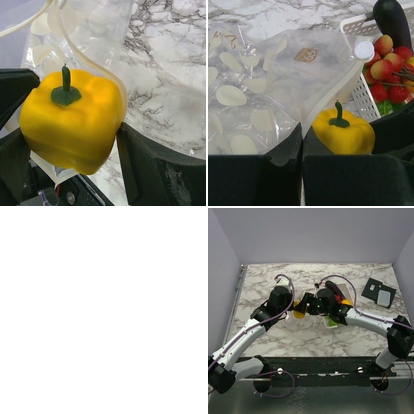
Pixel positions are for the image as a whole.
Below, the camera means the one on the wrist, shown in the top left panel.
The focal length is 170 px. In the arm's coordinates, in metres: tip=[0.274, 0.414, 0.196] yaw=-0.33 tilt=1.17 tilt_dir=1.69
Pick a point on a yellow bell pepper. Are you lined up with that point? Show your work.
Yellow bell pepper: at (73, 125)
Where the gripper would land if lowered straight down: (160, 124)
Error right in the image: about 0.034 m, ignoring height (the point only appears left of the landing spot because of the viewpoint)
Error up in the image: about 0.001 m
Image right, in the arm's axes = (cos(yaw), sin(yaw)) = (cos(-0.33), sin(-0.33)) = (0.946, -0.324)
Image up, in the arm's axes = (-sin(yaw), cos(yaw)) = (0.324, 0.946)
Move = error right * image right + error up * image up = 0.034 * (0.946, -0.324) + 0.001 * (0.324, 0.946) = (0.032, -0.010) m
New position = tip + move = (0.274, 0.414) + (0.032, -0.010) = (0.306, 0.404) m
Length of the move = sqrt(0.032^2 + (-0.010)^2) = 0.034 m
Lined up (within 0.02 m)? 0.034 >= 0.02, so no
